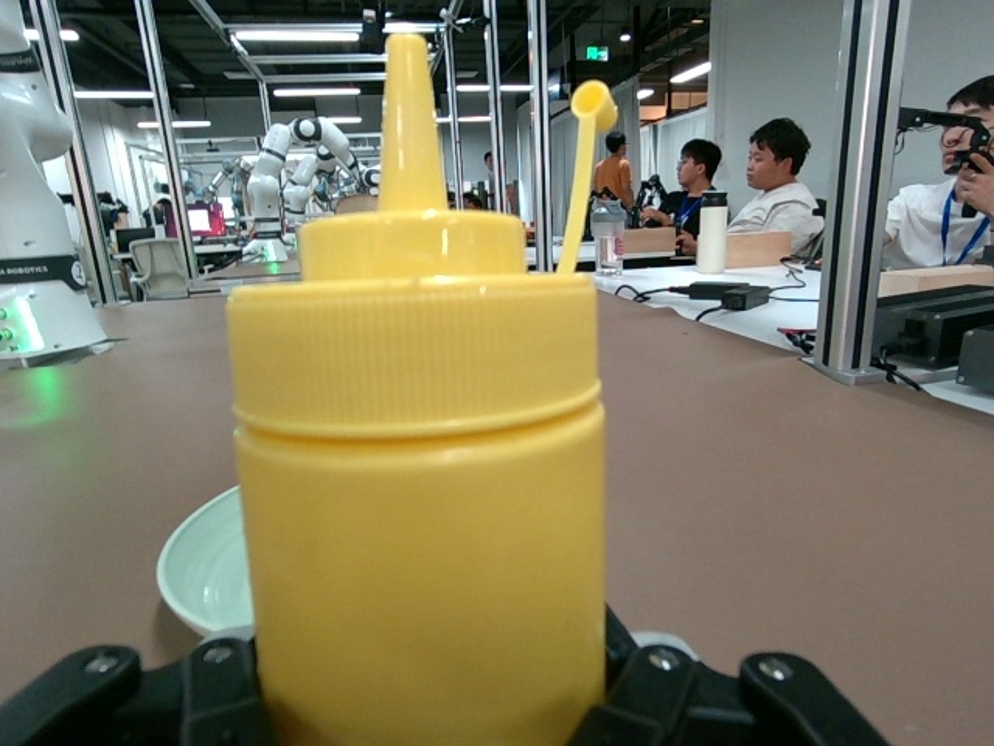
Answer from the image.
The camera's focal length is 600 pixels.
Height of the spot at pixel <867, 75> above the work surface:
28.3 centimetres
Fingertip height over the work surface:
7.9 centimetres
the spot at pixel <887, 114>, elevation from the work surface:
24.9 centimetres
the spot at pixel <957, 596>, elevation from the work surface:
0.0 centimetres
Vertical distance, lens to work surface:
17.9 centimetres
